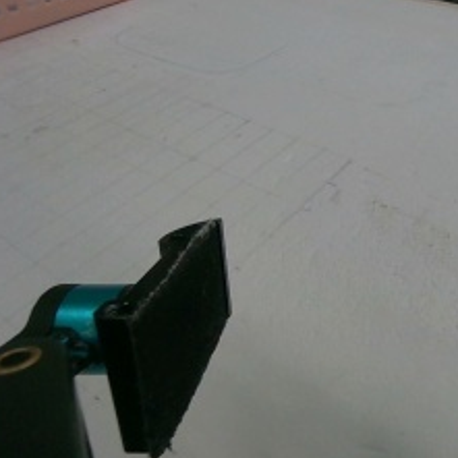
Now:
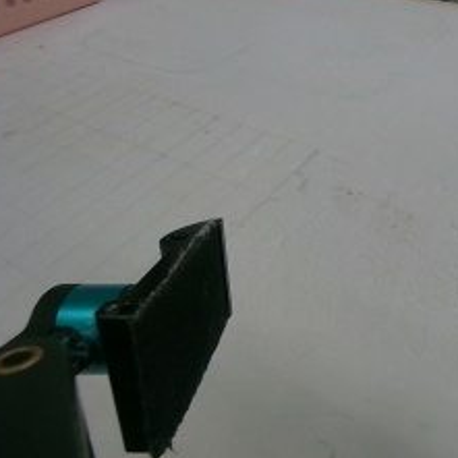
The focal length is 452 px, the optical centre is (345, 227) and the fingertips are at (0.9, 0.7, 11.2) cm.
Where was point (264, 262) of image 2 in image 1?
[295, 276]
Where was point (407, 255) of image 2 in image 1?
[443, 277]
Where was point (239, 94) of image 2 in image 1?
[271, 97]
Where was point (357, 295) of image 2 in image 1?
[391, 316]
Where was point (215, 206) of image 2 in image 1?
[245, 214]
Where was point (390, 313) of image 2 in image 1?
[426, 338]
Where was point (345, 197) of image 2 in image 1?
[379, 211]
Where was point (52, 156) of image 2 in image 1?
[82, 154]
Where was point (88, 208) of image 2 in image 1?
[116, 209]
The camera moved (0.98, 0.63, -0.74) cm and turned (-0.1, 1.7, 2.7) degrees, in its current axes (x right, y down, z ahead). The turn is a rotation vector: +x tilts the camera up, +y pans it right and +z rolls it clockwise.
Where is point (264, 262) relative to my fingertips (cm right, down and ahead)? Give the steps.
Match in image 1: (295, 276)
Lens distortion: small
With the camera's turn undone = (295, 276) rotated by (0.1, -1.7, -2.7) degrees = (284, 278)
Shift in x = 284 − 264 = 20 px
Pixels from centre = 284 − 345 = -61 px
Depth = (focal length × move right − pixels from centre × move ahead) ÷ shift = (452 × 0.98 − (-61) × (-0.74)) ÷ 20 = (442.96 − 45.14) ÷ 20 = 397.82 ÷ 20 = 19.9 cm
Right of the camera = (x − centre x) × depth ÷ focal length = (264 − 345) × 19.9 ÷ 452 = -3.6 cm
Down from the camera = (y − centre y) × depth ÷ focal length = (262 − 227) × 19.9 ÷ 452 = 1.5 cm
Offset = (right, down, depth) − fingertips = (-3.6, 1.5, 19.9) − (0.9, 0.7, 11.2) = (-4.5, 0.8, 8.7) cm
Between the fingers? no
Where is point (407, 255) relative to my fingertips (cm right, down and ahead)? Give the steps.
Match in image 1: (443, 277)
Lens distortion: small
With the camera's turn undone = (443, 277) rotated by (0.1, -1.7, -2.7) degrees = (431, 272)
Shift in x = 431 − 407 = 24 px
Pixels from centre = 431 − 345 = 86 px
Depth = (focal length × move right − pixels from centre × move ahead) ÷ shift = (452 × 0.98 − 86 × (-0.74)) ÷ 24 = (442.96 − (-63.64)) ÷ 24 = 506.6 ÷ 24 = 21.1 cm
Right of the camera = (x − centre x) × depth ÷ focal length = (407 − 345) × 21.1 ÷ 452 = 2.9 cm
Down from the camera = (y − centre y) × depth ÷ focal length = (255 − 227) × 21.1 ÷ 452 = 1.3 cm
Offset = (right, down, depth) − fingertips = (2.9, 1.3, 21.1) − (0.9, 0.7, 11.2) = (2.0, 0.6, 9.9) cm
Between the fingers? no
